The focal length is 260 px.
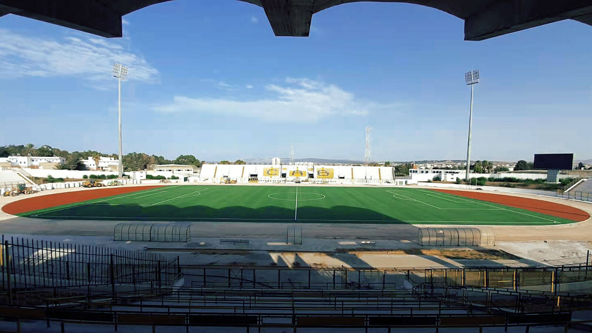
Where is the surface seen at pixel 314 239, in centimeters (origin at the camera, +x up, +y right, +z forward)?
(-612, 153, 2170)

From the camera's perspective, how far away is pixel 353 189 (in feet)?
184

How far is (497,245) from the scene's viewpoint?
20.7 metres

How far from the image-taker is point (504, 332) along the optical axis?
5805 mm

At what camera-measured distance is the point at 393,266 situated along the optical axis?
1656cm

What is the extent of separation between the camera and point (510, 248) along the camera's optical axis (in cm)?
2005

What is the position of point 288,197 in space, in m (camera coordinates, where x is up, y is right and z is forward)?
(-5.29, -1.24, 44.62)

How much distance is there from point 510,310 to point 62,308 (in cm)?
1342

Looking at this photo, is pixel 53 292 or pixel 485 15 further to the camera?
pixel 53 292

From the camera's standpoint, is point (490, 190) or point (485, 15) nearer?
point (485, 15)

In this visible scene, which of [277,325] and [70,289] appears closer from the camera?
[277,325]

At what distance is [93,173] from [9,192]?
30.7 m

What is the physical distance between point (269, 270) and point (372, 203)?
88.1ft

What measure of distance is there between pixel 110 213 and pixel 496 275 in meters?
36.2

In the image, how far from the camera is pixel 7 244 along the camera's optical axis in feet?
21.4

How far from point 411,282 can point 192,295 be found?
34.3 ft

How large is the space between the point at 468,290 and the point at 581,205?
4542cm

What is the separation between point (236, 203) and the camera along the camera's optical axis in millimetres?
37531

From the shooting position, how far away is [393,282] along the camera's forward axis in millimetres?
14102

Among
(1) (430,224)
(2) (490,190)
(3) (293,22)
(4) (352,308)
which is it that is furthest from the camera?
(2) (490,190)

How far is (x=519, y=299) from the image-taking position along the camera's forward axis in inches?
310

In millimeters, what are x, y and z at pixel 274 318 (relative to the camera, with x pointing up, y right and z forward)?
(-4421, -629, 7562)

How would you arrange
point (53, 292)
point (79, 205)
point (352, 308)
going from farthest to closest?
point (79, 205) → point (53, 292) → point (352, 308)
